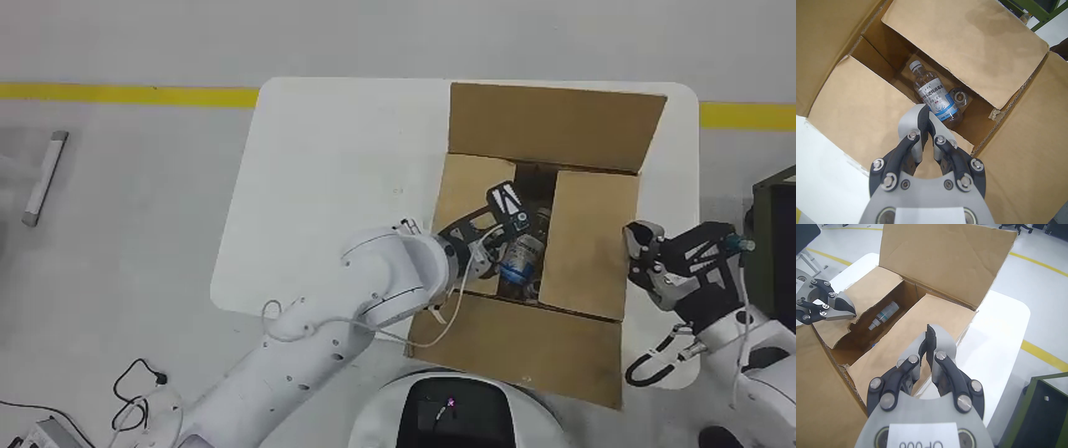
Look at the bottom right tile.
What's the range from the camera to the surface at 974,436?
4.7 cm
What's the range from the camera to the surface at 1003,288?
116.9 cm
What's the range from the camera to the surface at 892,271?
27.4 cm
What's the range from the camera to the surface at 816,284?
16.2 cm
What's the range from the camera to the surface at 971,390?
6.5 cm
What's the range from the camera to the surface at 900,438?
4.6 cm
